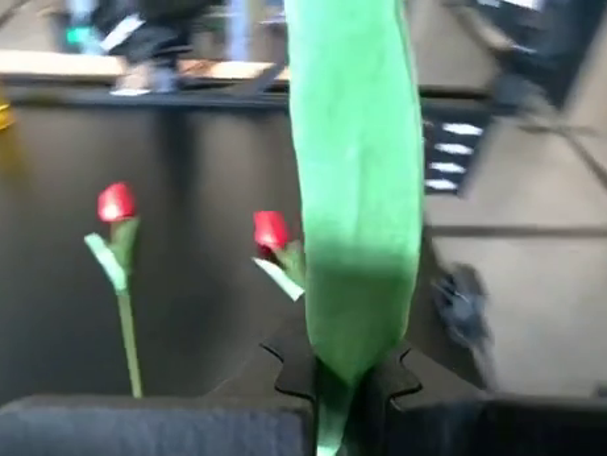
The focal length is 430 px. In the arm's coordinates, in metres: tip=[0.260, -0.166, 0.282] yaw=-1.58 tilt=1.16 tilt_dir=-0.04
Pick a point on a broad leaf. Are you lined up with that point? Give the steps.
Broad leaf: at (357, 198)
Where the gripper would land if lowered straight down: (326, 315)
Gap right in the image ≈ -0.002 m
Gap up in the image ≈ -0.012 m (measured parallel to the ground, though from here the point appears above the landing spot)
Image right, in the arm's axes = (cos(yaw), sin(yaw)) = (cos(-1.58), sin(-1.58)) = (-0.009, -1.000)
Image up, in the arm's axes = (-sin(yaw), cos(yaw)) = (1.000, -0.009)
Move = gap right × image right + gap up × image up = -0.002 × (-0.009, -1.000) + (-0.012) × (1.000, -0.009) = (-0.012, 0.002) m
New position = tip + move = (0.260, -0.166) + (-0.012, 0.002) = (0.248, -0.164) m
Length of the move = √((-0.012)² + 0.002²) = 0.012 m
Lined up (within 0.02 m)? 0.012 < 0.02, so yes
